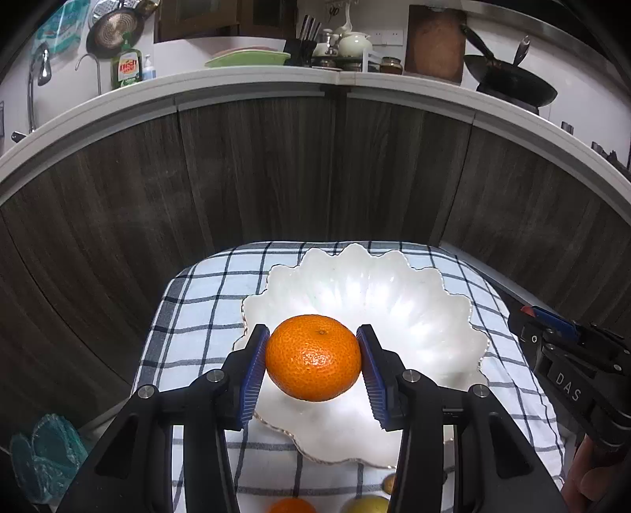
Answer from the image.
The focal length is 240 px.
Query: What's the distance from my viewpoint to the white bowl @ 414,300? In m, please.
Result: 0.318 meters.
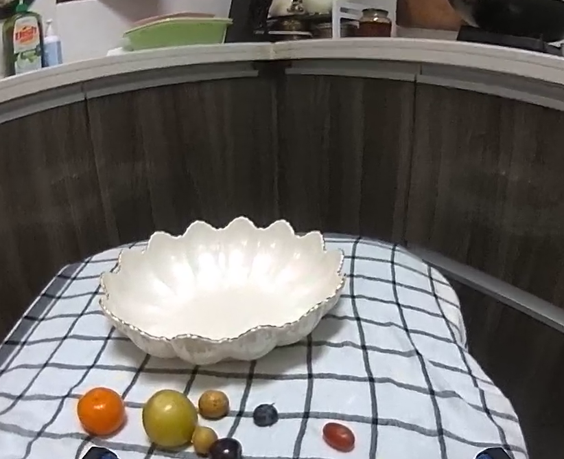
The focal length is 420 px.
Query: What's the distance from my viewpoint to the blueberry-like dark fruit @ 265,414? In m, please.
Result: 0.334 meters.
